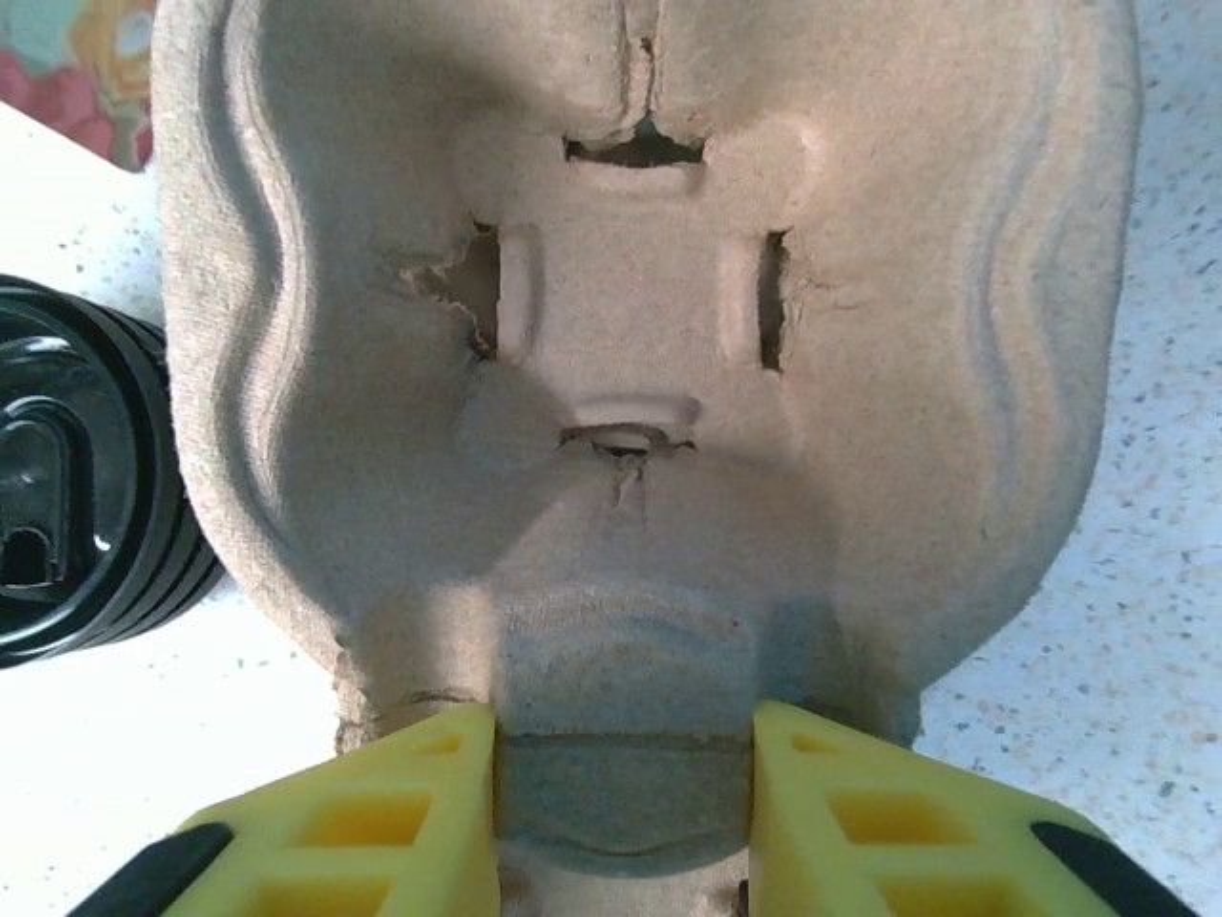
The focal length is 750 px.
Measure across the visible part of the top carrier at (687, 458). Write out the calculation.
Physical size: about 10.1 cm
Edges: (182, 458), (1095, 458)
Size in pixels = 1095 - 182 = 913 px
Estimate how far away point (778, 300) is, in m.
0.116
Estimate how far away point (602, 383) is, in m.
0.117
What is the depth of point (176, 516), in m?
0.170
